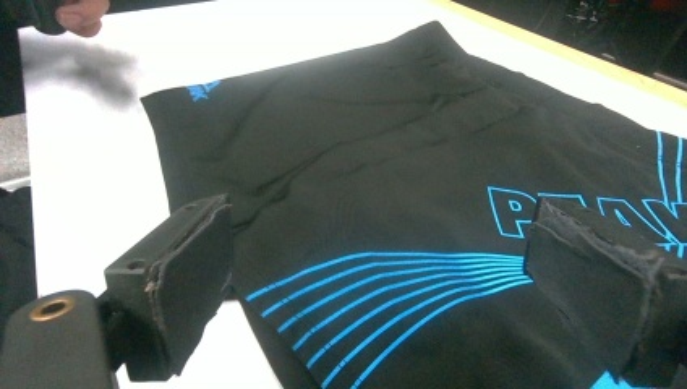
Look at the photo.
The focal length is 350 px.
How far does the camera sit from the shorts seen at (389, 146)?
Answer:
252 millimeters
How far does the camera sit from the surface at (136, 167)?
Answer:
243 millimeters
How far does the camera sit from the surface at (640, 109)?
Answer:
322 millimeters
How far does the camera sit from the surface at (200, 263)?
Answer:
75 millimeters
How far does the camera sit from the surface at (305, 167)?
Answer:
233 millimeters
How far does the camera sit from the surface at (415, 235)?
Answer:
196 millimeters
